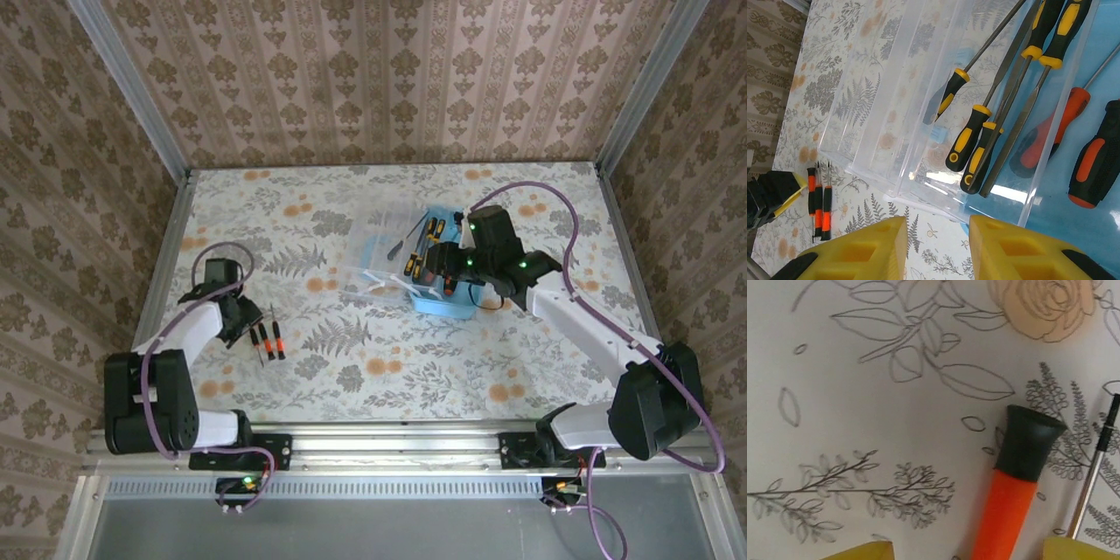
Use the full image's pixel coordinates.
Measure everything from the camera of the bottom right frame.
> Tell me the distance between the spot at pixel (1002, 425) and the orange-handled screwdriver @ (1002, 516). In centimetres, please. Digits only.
2.4
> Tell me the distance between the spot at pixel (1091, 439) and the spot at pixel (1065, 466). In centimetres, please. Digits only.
1.1
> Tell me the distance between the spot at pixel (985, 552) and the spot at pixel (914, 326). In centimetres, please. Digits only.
6.2
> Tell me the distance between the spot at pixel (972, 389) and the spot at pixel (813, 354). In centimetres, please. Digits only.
4.1
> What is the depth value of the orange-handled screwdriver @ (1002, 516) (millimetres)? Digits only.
102
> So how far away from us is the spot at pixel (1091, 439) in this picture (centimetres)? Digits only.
11.1
